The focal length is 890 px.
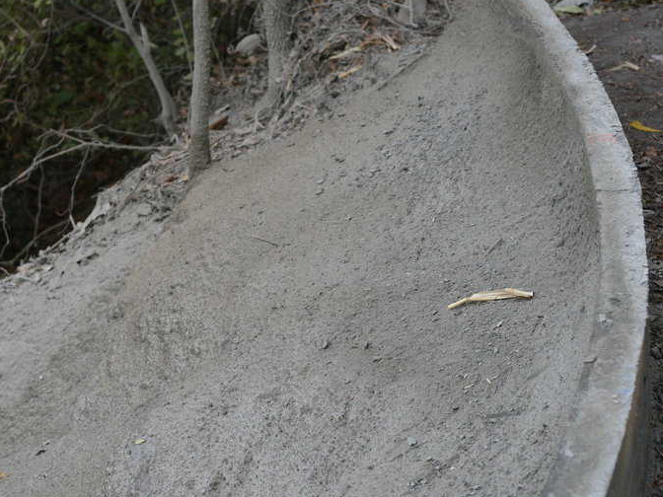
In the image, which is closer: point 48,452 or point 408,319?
point 408,319

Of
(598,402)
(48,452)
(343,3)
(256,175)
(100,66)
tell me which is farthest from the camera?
(100,66)

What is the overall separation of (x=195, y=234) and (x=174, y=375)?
2.31 feet

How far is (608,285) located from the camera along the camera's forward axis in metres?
2.00

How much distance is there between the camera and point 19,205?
6727mm

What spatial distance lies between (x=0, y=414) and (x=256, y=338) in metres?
1.28

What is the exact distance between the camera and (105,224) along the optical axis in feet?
13.8

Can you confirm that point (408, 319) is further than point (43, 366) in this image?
No

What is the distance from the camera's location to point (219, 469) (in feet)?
7.81

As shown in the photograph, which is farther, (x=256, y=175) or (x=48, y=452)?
(x=256, y=175)

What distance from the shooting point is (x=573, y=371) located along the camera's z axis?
1.93m

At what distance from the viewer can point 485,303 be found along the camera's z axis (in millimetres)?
2434

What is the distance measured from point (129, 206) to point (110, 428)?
61.5 inches

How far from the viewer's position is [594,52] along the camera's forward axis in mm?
3933

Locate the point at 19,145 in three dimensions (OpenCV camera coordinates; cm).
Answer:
(-219, -73, 617)

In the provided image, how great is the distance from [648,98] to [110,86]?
12.8ft

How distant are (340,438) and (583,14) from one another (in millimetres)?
3004

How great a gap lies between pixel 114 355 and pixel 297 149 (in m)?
1.17

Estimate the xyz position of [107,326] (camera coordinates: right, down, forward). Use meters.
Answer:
(-0.88, 0.31, 3.43)

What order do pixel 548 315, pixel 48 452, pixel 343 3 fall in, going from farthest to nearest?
pixel 343 3 → pixel 48 452 → pixel 548 315

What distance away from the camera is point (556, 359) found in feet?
6.76

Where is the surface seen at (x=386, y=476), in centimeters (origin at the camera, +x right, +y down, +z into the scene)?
(13, 53, 208)

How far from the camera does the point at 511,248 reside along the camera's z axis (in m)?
2.59
